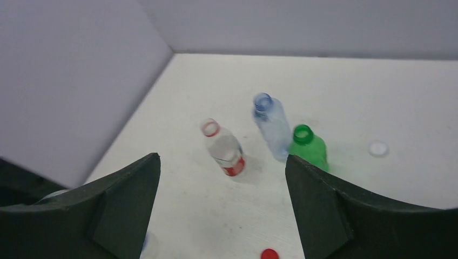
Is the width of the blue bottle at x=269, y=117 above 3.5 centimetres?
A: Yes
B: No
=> A
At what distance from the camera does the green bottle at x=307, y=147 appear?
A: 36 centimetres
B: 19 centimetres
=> A
